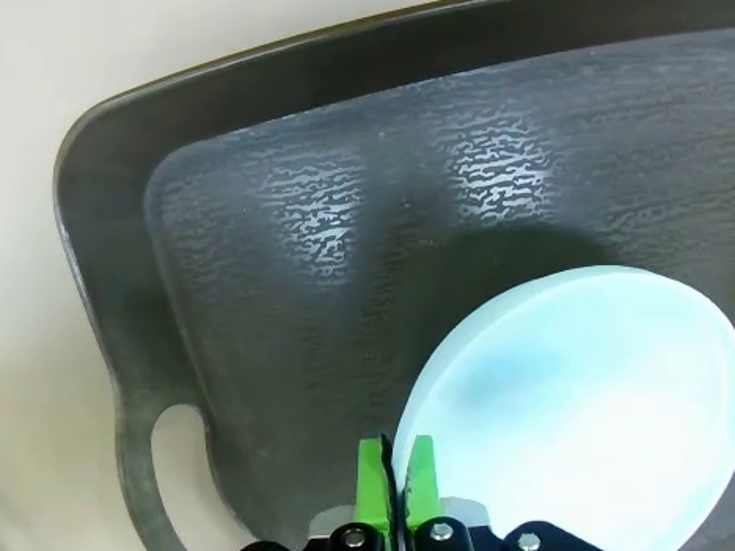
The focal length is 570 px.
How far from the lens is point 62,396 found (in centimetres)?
20.4

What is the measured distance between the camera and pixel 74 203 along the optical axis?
0.157 m

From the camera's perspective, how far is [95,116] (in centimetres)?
14.5

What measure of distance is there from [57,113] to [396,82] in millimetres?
118

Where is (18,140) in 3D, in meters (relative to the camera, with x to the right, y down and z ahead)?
(-0.127, -0.048, 0.176)

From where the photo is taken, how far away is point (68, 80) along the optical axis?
6.74 inches

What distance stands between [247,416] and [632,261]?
0.484 ft

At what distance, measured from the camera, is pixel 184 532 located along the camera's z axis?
0.725 feet

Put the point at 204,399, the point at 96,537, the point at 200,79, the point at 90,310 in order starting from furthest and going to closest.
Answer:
the point at 96,537 > the point at 204,399 > the point at 90,310 > the point at 200,79

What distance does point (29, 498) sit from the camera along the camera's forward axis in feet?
0.722

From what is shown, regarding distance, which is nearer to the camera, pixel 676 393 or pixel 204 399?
pixel 676 393

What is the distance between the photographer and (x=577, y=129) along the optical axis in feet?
0.560

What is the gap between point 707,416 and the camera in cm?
17.1

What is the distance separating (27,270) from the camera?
19.0 cm

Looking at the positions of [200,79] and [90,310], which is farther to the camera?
[90,310]

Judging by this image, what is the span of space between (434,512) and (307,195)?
0.103 m

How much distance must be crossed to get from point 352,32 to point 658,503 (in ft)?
0.618

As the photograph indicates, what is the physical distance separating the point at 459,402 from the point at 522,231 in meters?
0.059

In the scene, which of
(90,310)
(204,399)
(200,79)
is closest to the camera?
(200,79)

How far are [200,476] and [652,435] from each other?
171mm

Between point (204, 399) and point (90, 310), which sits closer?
point (90, 310)

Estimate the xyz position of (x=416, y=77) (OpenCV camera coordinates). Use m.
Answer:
(0.015, -0.060, 0.166)

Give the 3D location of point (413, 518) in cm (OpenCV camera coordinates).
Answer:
(1.0, 5.4, 11.9)
